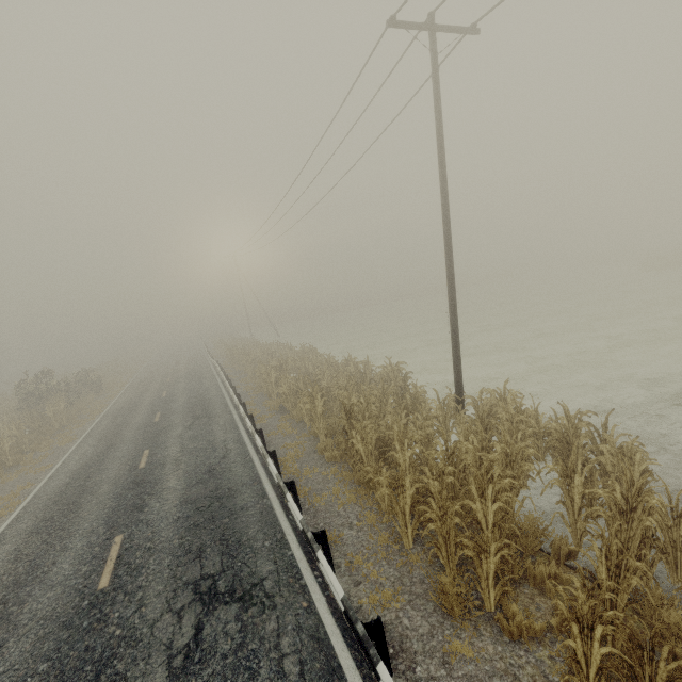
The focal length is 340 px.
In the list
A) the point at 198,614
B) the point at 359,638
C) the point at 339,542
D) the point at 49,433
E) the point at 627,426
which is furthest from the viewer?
the point at 49,433

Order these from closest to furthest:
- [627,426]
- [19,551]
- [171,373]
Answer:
[19,551], [627,426], [171,373]

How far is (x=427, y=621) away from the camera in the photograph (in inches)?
203

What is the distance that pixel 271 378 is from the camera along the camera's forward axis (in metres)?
18.2

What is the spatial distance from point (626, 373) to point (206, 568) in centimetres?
1634

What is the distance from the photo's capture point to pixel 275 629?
5289 millimetres

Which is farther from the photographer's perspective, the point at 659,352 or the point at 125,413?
the point at 125,413

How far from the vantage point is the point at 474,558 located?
503cm

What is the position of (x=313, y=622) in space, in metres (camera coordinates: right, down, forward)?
(-0.42, 4.39, 5.31)

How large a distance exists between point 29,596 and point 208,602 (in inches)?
164

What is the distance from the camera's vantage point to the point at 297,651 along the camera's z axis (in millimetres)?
4906

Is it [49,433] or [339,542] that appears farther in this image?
[49,433]

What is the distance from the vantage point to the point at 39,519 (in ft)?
32.8

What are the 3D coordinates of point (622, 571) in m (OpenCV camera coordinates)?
(4.09, 3.35, 4.95)

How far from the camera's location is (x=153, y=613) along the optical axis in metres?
5.93

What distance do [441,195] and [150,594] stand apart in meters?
12.1

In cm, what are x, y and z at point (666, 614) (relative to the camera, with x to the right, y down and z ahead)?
(402, 338, 421)

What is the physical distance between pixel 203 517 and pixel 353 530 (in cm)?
387

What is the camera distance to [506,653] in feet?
14.9

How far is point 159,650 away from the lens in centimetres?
524
